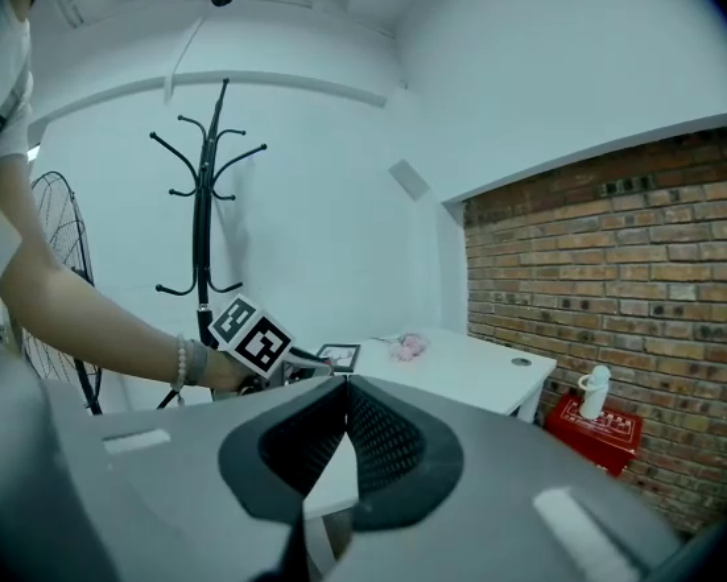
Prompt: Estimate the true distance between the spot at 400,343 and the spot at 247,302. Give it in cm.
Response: 54.2 centimeters

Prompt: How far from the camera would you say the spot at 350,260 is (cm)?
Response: 90.6 centimeters

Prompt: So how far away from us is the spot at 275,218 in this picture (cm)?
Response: 75.9 centimeters

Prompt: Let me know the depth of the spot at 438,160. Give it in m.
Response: 0.854 meters

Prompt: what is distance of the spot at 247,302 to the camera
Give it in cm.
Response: 21.5 centimeters

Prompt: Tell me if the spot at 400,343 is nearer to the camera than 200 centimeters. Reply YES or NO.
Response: YES

